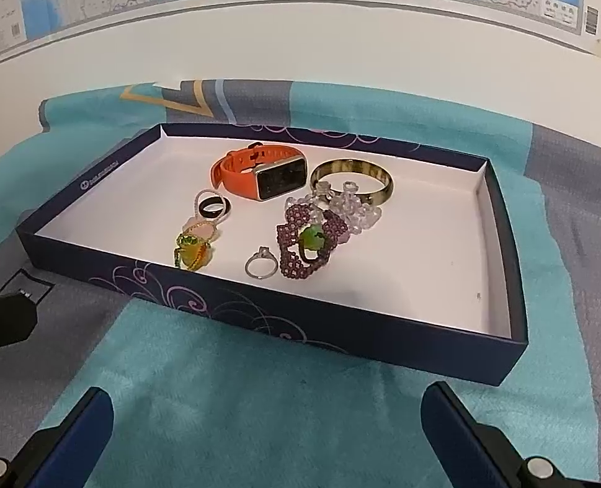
**Given 0.072 m, is the patterned cloth seen at (263, 475) nearer the camera than that? Write 1 for yes and 0 for no.**
0

**Tell me the distance from the camera to the point at (103, 473). Report lengths in m.**
0.117 m

**For this image, determine the depth of the green stone seen at (310, 243). Report lengths in m.**
0.221 m

**Checking: how far is the point at (122, 418) from my camera right now? Report lengths in m.**
0.138 m

**Between the shallow dark-blue box lid seen at (505, 252) and the point at (425, 86), how far is it? Report lengths in m.**
0.234 m

**Looking at this photo, what's the depth of the point at (271, 62)? Report lengths in m.**
0.392 m

**Determine whether the point at (500, 77) or the shallow dark-blue box lid seen at (505, 252) is closer to the camera.**
the shallow dark-blue box lid seen at (505, 252)

**Straight-line distance, the green stone seen at (310, 243) to the patterned cloth seen at (263, 475)? Report lengths in m.**
0.132 m

